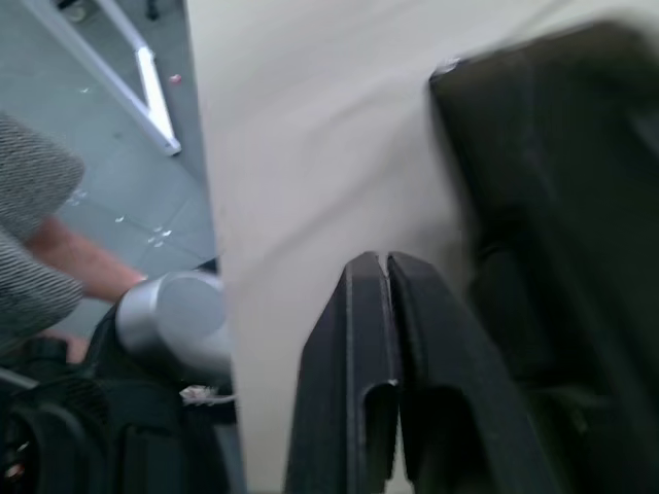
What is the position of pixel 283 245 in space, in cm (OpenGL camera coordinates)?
(-1.7, 0.0, -16.7)

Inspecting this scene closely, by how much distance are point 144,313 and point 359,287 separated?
304mm

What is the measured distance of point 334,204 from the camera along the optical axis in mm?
168

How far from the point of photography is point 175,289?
14.32 inches

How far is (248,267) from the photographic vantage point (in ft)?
0.550

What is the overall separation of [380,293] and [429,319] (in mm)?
10

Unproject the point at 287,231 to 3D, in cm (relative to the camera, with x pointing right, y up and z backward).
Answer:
(-1.5, 0.6, -16.9)

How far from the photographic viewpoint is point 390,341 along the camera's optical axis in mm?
64

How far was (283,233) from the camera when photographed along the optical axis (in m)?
0.170

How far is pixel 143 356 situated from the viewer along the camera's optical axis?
32.6cm

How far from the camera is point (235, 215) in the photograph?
183 mm

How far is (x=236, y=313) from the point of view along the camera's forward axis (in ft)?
0.525

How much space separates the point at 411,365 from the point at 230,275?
0.120m

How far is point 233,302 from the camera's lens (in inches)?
6.42

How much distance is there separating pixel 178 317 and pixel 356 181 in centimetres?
24.4

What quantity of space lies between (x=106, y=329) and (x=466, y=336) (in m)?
0.335

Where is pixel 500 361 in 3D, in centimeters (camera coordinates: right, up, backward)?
(2.8, -1.8, -6.3)

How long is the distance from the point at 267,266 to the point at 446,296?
103 mm
